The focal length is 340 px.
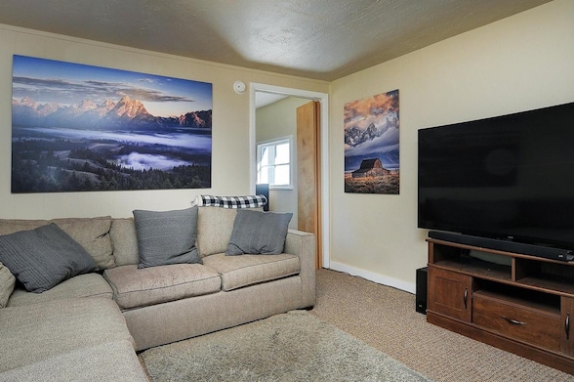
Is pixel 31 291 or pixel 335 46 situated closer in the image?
pixel 31 291

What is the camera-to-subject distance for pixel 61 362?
3.90 feet

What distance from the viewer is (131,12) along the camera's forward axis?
2.54 metres

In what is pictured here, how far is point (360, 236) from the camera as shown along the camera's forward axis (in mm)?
4052

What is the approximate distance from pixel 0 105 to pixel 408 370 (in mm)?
3571

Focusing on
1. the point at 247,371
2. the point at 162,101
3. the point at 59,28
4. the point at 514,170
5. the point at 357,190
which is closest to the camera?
the point at 247,371

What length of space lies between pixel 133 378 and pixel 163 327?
1.25m

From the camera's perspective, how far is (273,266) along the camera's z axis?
2.78 meters

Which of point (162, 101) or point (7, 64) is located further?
point (162, 101)

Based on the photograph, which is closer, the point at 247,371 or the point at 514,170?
the point at 247,371

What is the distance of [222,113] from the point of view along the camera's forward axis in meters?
3.76

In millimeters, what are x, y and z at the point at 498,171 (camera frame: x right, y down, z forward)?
(1504, -139, 2451)

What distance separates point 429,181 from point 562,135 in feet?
3.20

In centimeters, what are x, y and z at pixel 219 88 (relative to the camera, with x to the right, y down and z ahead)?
(-74, -112, 374)

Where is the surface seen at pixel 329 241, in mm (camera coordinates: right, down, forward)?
(561, 673, 4519)

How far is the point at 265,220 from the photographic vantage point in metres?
3.12

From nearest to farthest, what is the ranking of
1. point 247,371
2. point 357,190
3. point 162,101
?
point 247,371 → point 162,101 → point 357,190

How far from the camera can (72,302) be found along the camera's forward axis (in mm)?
1821

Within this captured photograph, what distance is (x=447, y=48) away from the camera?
3113 mm

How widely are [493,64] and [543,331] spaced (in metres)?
2.00

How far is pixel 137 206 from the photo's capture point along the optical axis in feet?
10.8

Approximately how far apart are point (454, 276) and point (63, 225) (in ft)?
9.84

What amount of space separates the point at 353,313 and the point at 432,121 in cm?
192
